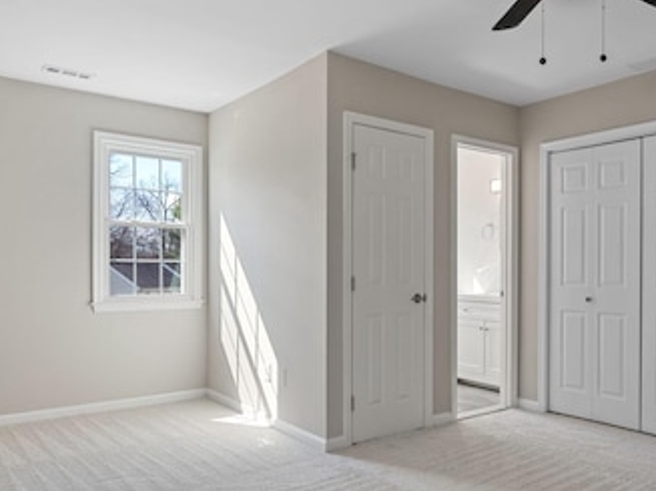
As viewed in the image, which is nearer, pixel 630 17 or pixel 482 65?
pixel 630 17

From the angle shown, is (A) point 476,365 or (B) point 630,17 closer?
(B) point 630,17

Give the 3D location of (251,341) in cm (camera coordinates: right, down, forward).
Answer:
(-58, 79, 485)

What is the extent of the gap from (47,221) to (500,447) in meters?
3.96

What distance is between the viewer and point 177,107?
564 cm

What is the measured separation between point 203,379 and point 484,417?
2676 mm

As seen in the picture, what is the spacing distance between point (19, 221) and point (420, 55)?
3.37m

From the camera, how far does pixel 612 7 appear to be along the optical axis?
3.00 m

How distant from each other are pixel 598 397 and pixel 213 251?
3.62 metres

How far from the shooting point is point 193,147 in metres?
5.72

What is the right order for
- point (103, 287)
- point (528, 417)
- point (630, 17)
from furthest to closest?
point (103, 287) → point (528, 417) → point (630, 17)

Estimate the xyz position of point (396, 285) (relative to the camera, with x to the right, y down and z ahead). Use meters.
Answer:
(0.52, 0.30, 4.20)

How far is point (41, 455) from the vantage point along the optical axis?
13.3 ft

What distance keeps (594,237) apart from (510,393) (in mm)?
1561

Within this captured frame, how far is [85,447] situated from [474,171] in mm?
4558

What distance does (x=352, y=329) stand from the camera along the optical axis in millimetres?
3981

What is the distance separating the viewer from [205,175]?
5.74 meters

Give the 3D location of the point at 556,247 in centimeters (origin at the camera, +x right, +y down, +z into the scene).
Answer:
(193, 2, 459)

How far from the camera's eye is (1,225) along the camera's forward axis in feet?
16.2

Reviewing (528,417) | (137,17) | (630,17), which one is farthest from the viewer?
(528,417)

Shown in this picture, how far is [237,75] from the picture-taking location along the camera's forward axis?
4597 millimetres

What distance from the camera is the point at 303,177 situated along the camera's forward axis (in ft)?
13.8

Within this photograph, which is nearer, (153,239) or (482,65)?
(482,65)
